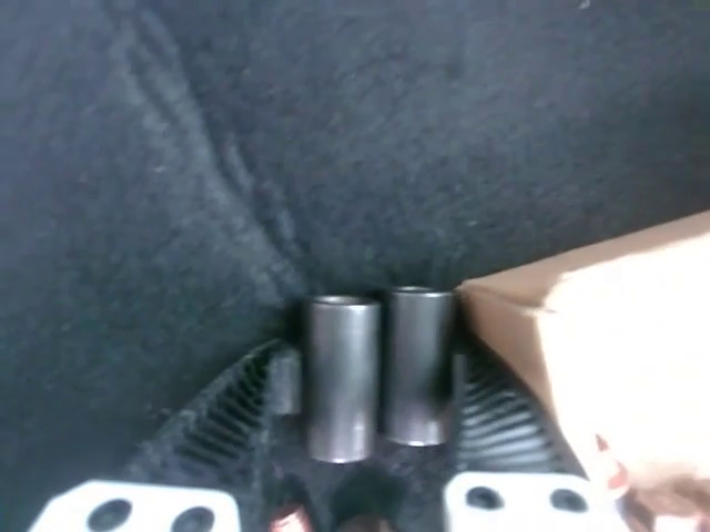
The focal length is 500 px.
distance from the surface at (165, 251) to the surface at (398, 60) is roughly 2.8 inches
The surface at (506, 270) appears at a camera distance of 5.0 inches.
From where the picture was taken, the surface at (606, 33) is about 5.4 inches away.
As far as I can tell, the surface at (408, 166) is 4.9 inches from the camera.
The distance from the camera to the surface at (165, 251) is 4.7 inches.
The z-distance from the camera to the surface at (606, 98) is 5.4 inches.
The surface at (398, 60) appears at a camera distance of 4.8 inches.
The surface at (292, 443) lies at roughly 4.7 inches from the camera.
